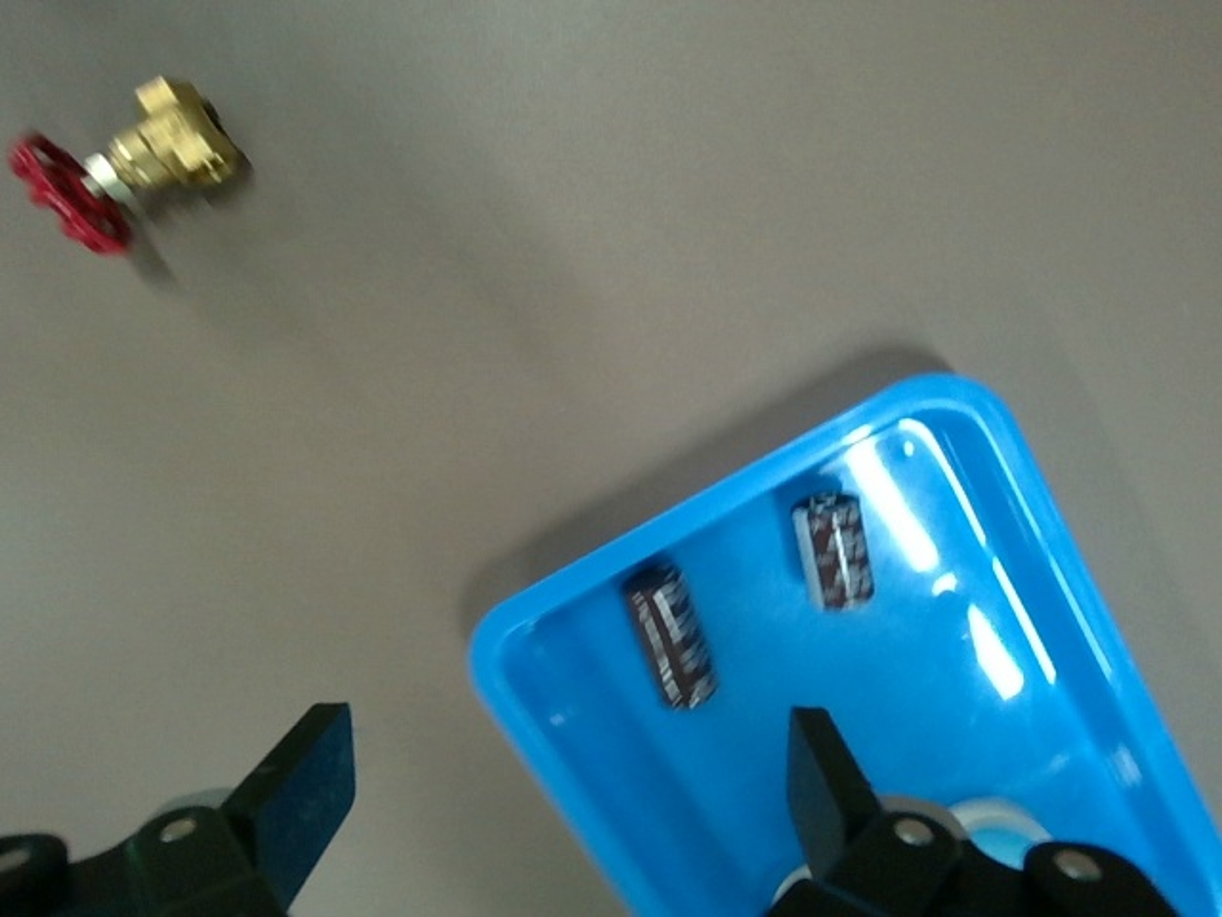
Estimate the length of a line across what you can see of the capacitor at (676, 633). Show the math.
Real size ≈ 2.7 cm
Opposite edges: (643, 646), (699, 626)
Size in the image = √((699 − 643)² + (646 − 626)²) = 59 px
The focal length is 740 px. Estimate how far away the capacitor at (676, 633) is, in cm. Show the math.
Distance from the camera = focal length × real size / size in the image = 740 × 2.7 / 59 = 33.9 cm
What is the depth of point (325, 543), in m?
0.36
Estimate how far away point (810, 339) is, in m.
0.33
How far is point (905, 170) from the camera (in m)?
0.31
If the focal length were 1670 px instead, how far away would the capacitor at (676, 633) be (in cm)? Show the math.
Distance from the camera = focal length × real size / size in the image = 1670 × 2.7 / 59 = 76.4 cm
